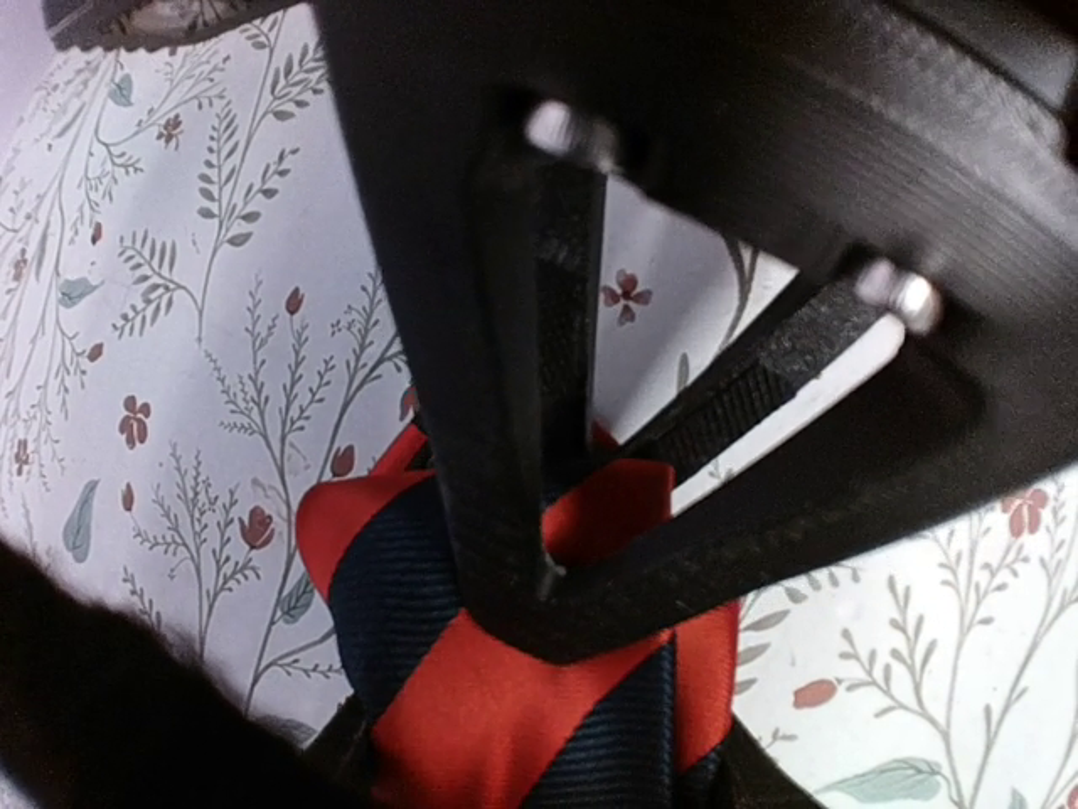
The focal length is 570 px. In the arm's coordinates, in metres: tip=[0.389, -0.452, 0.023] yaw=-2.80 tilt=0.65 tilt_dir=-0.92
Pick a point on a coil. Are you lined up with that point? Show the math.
Coil: pixel (506, 708)
Going straight down, the gripper lands at: (536, 687)
Gap right in the picture ≈ 0.002 m
Gap up in the picture ≈ 0.007 m, after correcting for the viewing angle (in raw pixels, the point is below the landing spot)
Picture right, in the arm's axes = (cos(yaw), sin(yaw)) = (cos(-2.80), sin(-2.80)) = (-0.942, -0.335)
Picture up, in the arm's axes = (-sin(yaw), cos(yaw)) = (0.335, -0.942)
Move = gap right * picture right + gap up * picture up = 0.002 * (-0.942, -0.335) + 0.007 * (0.335, -0.942) = (0.000, -0.007) m
Goal = tip + move = (0.389, -0.452) + (0.000, -0.007) = (0.389, -0.459) m
Length of the move = sqrt(0.000^2 + (-0.007)^2) = 0.007 m
Lined up (within 0.02 m)? 0.007 < 0.02, so yes
